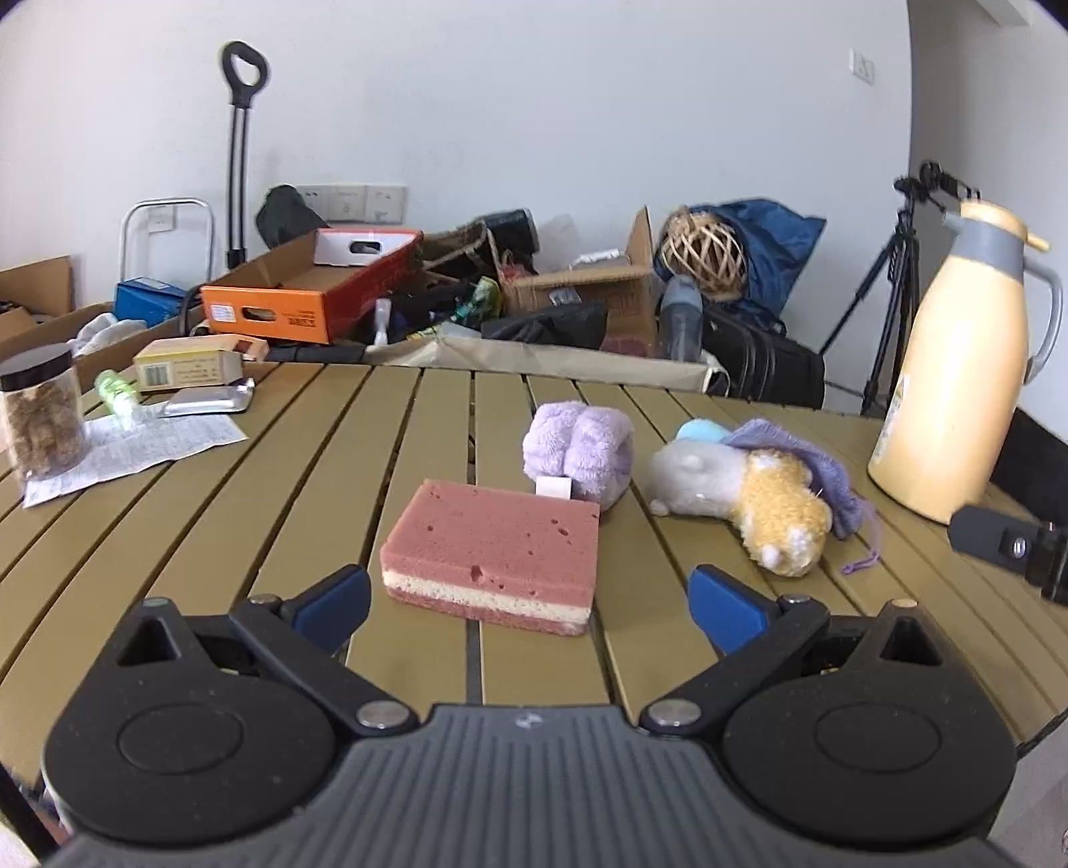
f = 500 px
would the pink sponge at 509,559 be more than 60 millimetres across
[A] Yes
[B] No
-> [A] Yes
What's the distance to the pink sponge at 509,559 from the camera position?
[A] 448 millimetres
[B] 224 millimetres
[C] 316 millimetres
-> [B] 224 millimetres
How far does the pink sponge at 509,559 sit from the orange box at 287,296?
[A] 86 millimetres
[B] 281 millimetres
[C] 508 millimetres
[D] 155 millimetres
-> [C] 508 millimetres
